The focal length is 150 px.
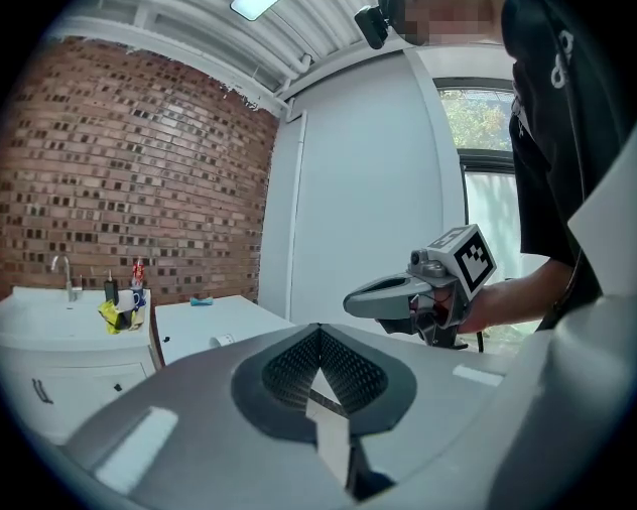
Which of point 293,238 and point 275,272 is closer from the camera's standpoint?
point 293,238

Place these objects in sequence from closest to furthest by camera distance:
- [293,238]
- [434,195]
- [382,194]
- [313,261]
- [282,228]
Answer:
1. [434,195]
2. [382,194]
3. [313,261]
4. [293,238]
5. [282,228]

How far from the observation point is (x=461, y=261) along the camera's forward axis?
5.12 inches

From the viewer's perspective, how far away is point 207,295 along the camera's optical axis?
951mm

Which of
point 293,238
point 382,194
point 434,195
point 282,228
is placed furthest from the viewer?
point 282,228

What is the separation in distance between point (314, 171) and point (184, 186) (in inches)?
34.93

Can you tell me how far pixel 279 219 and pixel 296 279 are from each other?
50.3cm

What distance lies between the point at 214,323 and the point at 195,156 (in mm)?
1067

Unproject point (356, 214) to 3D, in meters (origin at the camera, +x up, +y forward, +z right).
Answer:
(0.226, 0.809, 0.209)

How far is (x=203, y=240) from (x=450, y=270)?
4.011 feet

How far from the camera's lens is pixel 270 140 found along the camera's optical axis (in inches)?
48.24

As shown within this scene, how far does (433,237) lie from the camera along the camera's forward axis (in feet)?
1.922

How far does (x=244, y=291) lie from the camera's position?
1207 mm

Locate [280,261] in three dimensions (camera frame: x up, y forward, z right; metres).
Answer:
(-0.051, 1.152, -0.291)

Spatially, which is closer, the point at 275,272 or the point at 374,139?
the point at 374,139

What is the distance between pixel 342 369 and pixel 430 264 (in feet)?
0.533

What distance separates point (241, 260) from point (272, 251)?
270mm

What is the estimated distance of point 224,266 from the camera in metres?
1.051

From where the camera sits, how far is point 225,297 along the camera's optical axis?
998mm

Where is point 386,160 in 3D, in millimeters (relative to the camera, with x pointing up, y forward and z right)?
(511, 704, 369)

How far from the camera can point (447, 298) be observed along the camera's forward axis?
5.43 inches

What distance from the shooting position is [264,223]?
1.292m

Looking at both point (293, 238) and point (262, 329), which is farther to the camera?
point (293, 238)
